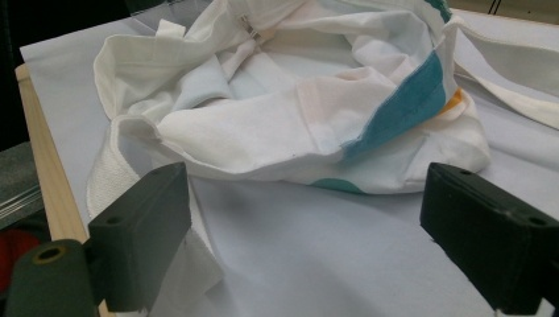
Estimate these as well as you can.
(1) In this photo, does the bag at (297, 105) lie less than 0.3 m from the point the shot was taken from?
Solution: Yes
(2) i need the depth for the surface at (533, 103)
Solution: 0.231 m
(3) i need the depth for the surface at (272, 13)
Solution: 0.322 m
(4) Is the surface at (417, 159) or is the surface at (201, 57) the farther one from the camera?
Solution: The surface at (201, 57)
